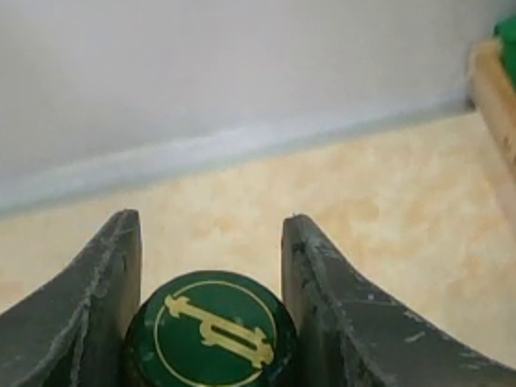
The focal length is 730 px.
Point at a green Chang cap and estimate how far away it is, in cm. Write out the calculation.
Pixel: (211, 363)
Edge pixels: (124, 366), (296, 366)
Span in pixels = 296 − 124 = 172 px
True span ≈ 2.7 cm
Depth = focal length × true span / span in pixels = 730 × 2.7 / 172 = 11.5 cm
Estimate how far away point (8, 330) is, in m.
0.088
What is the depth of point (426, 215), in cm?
61.5
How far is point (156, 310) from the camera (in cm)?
11.9
